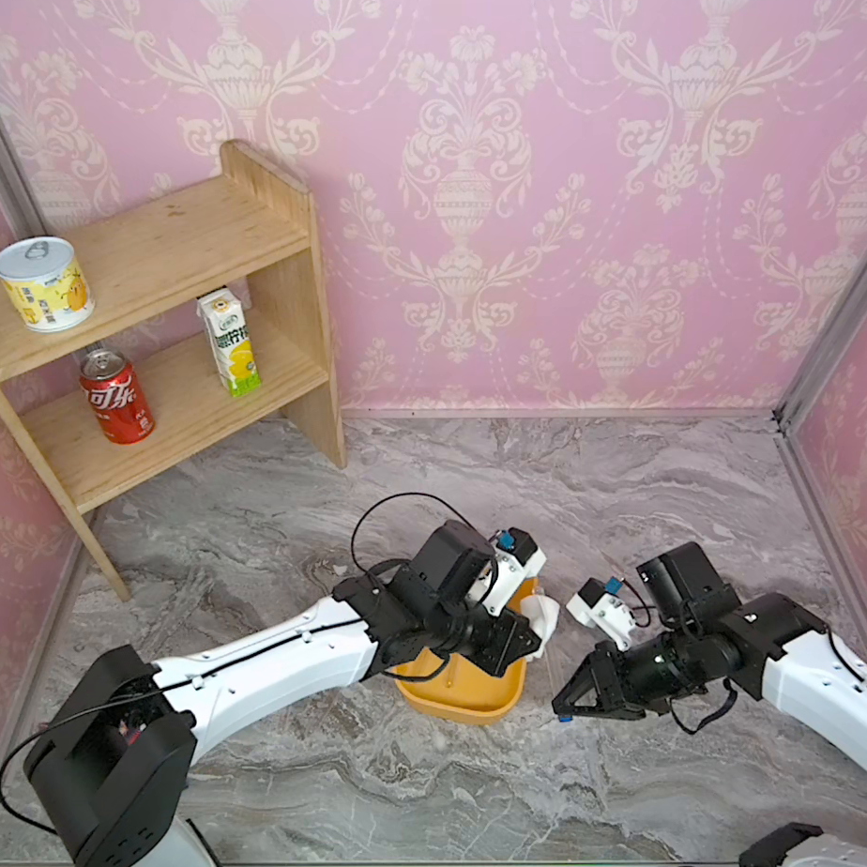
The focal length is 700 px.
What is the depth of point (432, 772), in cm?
85.2
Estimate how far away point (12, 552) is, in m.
0.949
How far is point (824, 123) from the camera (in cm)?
87.3
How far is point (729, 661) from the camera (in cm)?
57.9
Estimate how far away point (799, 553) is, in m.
1.051
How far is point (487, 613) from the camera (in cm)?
72.3
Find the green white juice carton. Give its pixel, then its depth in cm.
(222, 314), 86.5 cm
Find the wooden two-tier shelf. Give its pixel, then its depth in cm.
(9, 303), 69.6 cm
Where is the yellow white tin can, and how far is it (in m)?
(46, 281), 0.673 m
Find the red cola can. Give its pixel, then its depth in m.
(123, 407), 0.847 m
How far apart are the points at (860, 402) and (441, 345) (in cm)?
65.7
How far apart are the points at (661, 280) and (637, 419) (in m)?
0.260
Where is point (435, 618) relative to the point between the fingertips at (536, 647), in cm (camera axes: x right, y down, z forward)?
-11.8, -5.8, -12.6
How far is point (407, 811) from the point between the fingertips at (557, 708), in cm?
22.6
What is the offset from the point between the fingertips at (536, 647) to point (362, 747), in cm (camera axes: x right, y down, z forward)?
-20.4, 14.1, 7.0
